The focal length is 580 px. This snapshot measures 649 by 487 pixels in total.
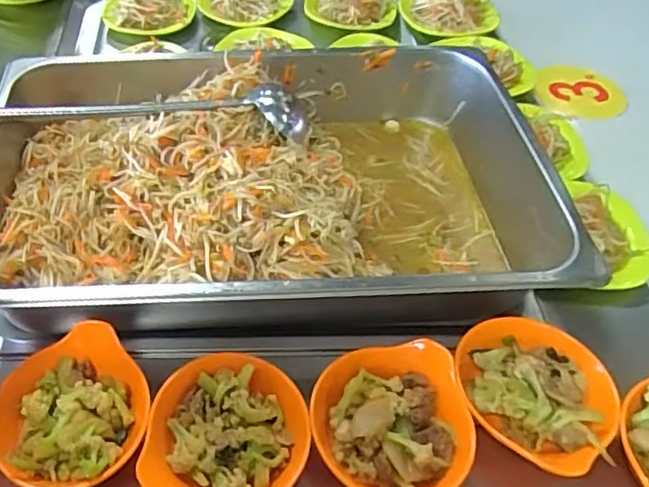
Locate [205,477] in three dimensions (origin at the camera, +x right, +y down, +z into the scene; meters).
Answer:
(-0.085, 0.166, 0.409)

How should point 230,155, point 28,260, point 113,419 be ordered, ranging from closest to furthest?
point 113,419 < point 28,260 < point 230,155

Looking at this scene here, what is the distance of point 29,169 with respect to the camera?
1.747ft

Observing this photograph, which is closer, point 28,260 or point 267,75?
point 28,260

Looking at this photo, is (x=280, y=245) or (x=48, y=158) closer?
(x=280, y=245)

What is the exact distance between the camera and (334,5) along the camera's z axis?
83.7 centimetres

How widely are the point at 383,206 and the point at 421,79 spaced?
16.1 centimetres

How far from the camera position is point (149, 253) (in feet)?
1.66

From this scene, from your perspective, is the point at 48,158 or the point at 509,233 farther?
the point at 509,233

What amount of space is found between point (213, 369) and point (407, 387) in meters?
0.15

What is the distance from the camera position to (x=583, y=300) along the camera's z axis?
59.8 centimetres

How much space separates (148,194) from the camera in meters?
0.50

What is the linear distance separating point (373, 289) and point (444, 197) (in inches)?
8.80

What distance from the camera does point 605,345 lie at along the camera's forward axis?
628 mm

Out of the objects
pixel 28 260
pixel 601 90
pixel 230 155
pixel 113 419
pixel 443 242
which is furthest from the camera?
pixel 601 90

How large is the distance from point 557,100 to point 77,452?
2.399 ft

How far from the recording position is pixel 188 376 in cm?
44.4

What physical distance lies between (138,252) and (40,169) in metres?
0.15

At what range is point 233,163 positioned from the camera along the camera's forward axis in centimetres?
52.6

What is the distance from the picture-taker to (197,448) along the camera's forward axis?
414 mm

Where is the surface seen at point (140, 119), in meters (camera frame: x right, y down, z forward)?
(-0.178, -0.120, 0.541)

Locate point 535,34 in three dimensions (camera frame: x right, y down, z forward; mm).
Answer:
(556, -560, 1665)

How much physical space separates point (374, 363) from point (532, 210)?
0.775ft
